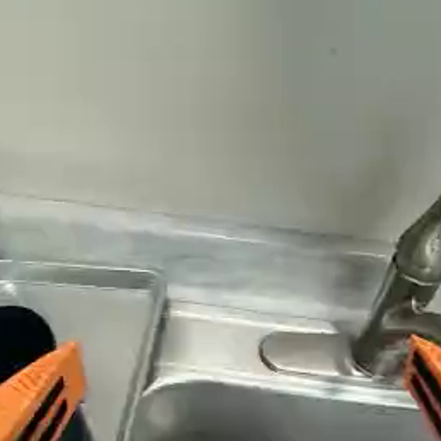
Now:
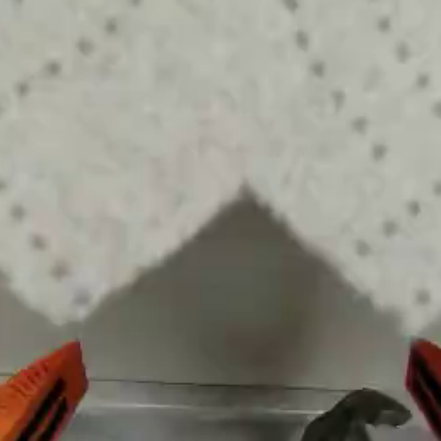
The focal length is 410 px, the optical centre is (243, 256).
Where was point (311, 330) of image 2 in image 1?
[401, 181]
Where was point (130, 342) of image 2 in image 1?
[256, 185]
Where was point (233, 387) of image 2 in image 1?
[327, 233]
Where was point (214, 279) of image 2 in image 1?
[334, 128]
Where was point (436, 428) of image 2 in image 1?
on the gripper
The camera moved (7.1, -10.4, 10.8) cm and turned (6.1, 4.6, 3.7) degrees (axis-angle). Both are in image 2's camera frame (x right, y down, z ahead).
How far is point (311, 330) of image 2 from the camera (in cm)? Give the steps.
Match in image 1: (401, 181)
Lens distortion: small
Without the rotation = (401, 181) rotated by (-6.1, -4.6, -3.7) degrees = (359, 218)
Parallax in y = 218 − 330 = -112 px
Pixels from centre = 218 − 256 = -38 px
Depth = (focal length × move down − pixels from centre × move ahead) ÷ parallax = (410 × (-10.4) − (-38) × 10.8) ÷ (-112) = (-4264 − (-410.4)) ÷ (-112) = -3853.6 ÷ (-112) = 34.4 cm
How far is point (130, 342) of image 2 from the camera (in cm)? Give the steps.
Match in image 1: (256, 185)
Lens distortion: small
Without the rotation = (256, 185) rotated by (-6.1, -4.6, -3.7) degrees = (220, 230)
Parallax in y = 230 − 342 = -112 px
Pixels from centre = 230 − 256 = -26 px
Depth = (focal length × move down − pixels from centre × move ahead) ÷ parallax = (410 × (-10.4) − (-26) × 10.8) ÷ (-112) = (-4264 − (-280.8)) ÷ (-112) = -3983.2 ÷ (-112) = 35.6 cm
